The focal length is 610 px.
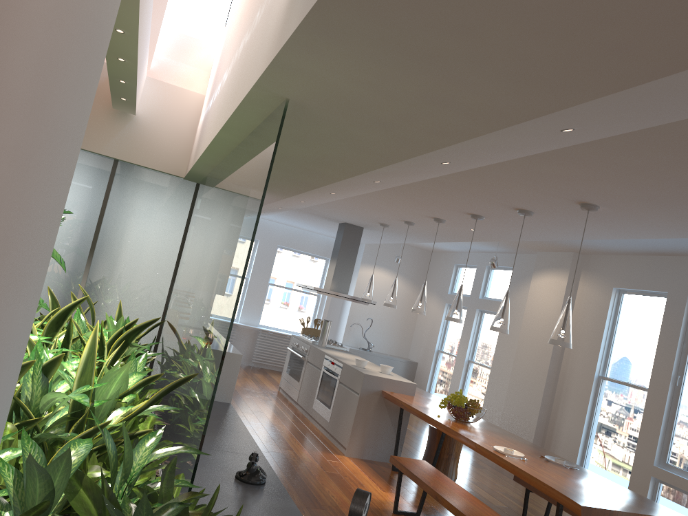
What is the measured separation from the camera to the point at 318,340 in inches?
312

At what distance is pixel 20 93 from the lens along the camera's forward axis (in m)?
1.54

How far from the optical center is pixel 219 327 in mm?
2727

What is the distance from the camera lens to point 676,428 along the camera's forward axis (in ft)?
18.9

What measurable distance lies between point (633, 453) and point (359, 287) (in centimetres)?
545

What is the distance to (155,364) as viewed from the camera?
5429mm

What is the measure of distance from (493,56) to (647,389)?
216 inches

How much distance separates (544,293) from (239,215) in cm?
566

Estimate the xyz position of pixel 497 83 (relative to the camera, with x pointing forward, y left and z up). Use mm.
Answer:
(1896, -476, 542)

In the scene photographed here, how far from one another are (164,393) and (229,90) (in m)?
1.78

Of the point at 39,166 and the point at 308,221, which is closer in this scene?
the point at 39,166

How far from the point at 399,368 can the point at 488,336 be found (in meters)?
2.01

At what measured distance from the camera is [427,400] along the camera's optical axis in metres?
6.16

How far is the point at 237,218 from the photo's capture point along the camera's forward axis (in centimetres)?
303

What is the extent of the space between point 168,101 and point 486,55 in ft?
15.1

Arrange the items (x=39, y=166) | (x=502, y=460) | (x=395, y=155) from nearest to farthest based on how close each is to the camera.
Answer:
(x=39, y=166) < (x=395, y=155) < (x=502, y=460)

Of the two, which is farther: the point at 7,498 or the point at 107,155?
the point at 107,155

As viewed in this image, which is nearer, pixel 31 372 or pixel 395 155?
pixel 31 372

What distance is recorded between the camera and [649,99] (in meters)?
1.92

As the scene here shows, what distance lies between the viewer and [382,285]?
35.5ft

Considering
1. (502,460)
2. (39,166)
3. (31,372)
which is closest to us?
(39,166)

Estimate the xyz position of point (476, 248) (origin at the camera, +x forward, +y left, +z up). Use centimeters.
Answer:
(919, -200, 14)

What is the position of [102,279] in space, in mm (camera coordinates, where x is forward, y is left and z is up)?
(5670, 2246, -201)
